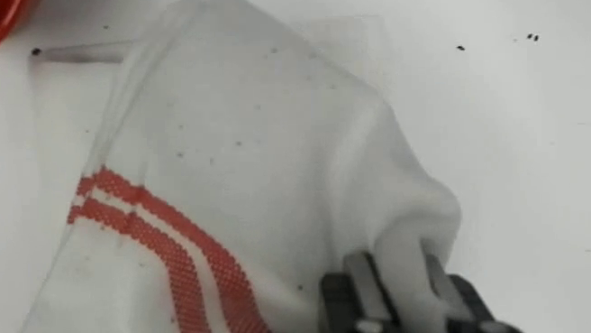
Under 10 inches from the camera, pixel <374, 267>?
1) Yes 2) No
1

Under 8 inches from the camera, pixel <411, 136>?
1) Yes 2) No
2

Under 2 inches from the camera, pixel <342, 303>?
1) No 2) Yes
1

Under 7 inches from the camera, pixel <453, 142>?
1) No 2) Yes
1

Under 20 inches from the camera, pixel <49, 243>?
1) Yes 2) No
1

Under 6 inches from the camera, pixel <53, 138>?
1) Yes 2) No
2

